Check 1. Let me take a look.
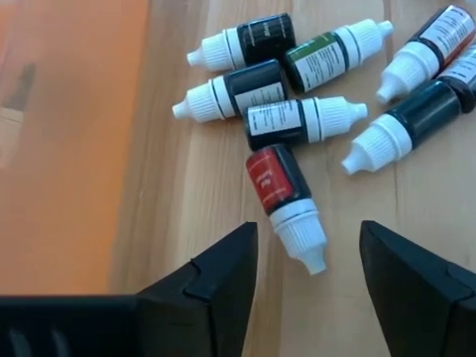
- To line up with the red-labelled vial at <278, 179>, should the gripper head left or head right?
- Left.
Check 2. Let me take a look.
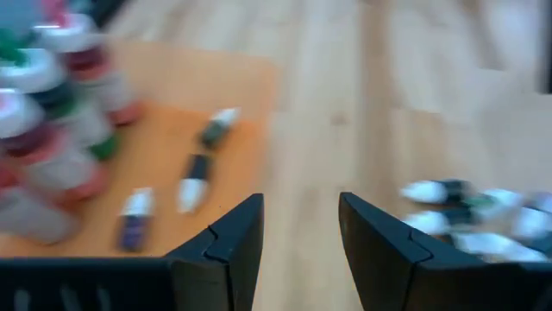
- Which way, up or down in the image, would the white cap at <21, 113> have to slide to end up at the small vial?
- Up.
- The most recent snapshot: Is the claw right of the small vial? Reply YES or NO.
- YES.
